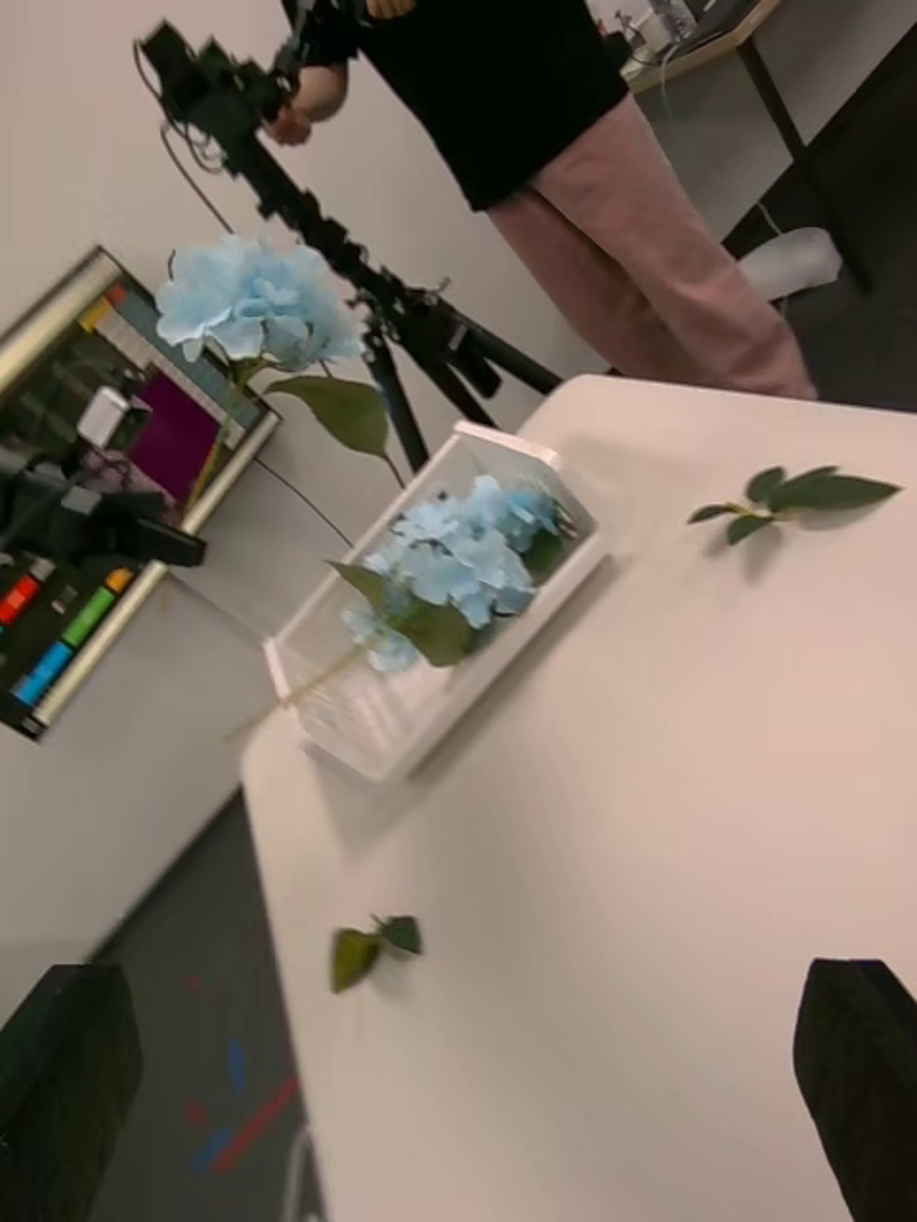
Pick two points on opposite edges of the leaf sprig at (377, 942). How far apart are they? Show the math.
Real size: about 7.7 cm
Edges: (330, 965), (416, 924)
Size in the image = sqrt((416 - 330)^2 + (965 - 924)^2) = 95 px
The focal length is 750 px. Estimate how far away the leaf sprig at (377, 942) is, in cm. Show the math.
Depth = focal length * real size / size in the image = 750 * 7.7 / 95 = 60.8 cm
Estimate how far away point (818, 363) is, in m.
1.924
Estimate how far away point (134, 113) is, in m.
1.944
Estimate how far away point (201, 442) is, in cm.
212.9
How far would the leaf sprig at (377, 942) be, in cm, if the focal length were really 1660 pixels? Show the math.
Depth = focal length * real size / size in the image = 1660 * 7.7 / 95 = 134.5 cm
